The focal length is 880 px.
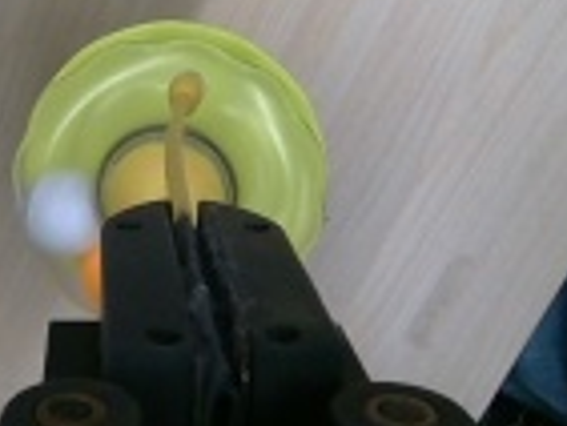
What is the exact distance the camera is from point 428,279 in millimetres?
350

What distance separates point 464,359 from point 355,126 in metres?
0.100

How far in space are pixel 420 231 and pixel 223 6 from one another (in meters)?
0.113

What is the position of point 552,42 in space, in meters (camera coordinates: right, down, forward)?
(0.095, -0.062, 0.345)

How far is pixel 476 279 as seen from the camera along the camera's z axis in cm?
35.3

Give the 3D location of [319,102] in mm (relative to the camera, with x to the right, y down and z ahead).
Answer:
(12, -41, 335)

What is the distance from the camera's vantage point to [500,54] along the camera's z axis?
0.343m

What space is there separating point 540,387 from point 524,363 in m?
0.018

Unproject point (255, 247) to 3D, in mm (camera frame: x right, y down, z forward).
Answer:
(-4, 5, 120)

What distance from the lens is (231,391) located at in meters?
0.089

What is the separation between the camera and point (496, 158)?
348 mm

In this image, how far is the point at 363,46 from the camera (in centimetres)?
33.5

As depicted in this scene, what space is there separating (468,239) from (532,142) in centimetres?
4.2

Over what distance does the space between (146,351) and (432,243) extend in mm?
274

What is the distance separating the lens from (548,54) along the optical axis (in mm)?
345

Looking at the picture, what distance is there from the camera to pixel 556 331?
0.418 m

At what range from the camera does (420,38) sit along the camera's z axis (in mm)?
337
